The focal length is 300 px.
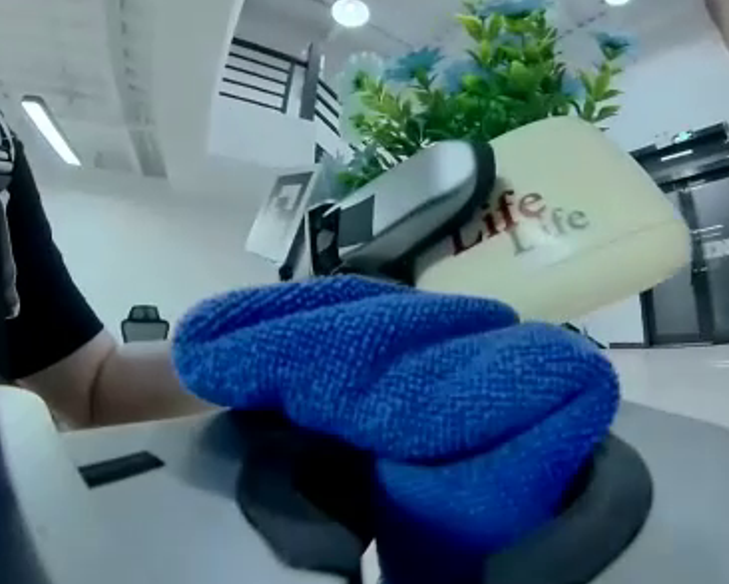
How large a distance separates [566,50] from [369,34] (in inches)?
158.65

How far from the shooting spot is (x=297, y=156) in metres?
3.054

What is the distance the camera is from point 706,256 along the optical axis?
2584 millimetres

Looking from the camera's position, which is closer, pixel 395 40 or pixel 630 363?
pixel 630 363

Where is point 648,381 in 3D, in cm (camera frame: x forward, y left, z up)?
(238.7, -296.4, -117.8)

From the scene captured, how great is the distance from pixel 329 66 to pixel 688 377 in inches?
281.32

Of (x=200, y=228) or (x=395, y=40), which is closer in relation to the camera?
(x=200, y=228)

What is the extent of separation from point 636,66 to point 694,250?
3364 mm

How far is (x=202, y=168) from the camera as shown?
2964 millimetres

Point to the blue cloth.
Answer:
(409, 381)

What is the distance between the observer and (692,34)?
1.745 meters

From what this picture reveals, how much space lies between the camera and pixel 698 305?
2780mm

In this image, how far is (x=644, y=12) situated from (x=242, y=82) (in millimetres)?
6636

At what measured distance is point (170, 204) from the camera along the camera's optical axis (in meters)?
3.683

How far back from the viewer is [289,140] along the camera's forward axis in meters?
3.004

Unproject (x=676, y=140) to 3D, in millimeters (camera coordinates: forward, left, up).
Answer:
(2581, -4642, 2140)

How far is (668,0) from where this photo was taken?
1.793m
